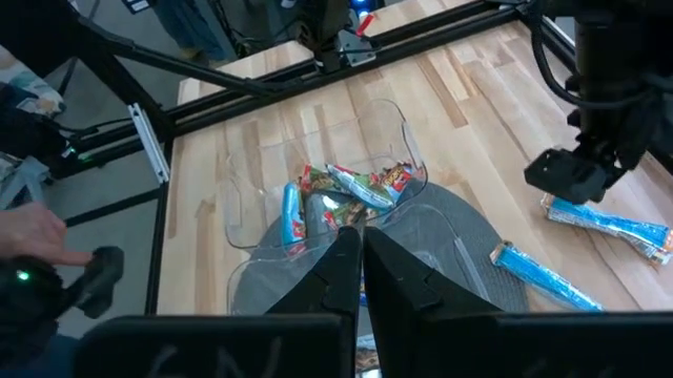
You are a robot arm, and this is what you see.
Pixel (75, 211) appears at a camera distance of 190.4 cm.
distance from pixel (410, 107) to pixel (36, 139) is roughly 72.2 cm
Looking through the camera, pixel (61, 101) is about 263.8 cm away.
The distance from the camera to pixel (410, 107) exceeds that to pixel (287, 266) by 10.7 cm.
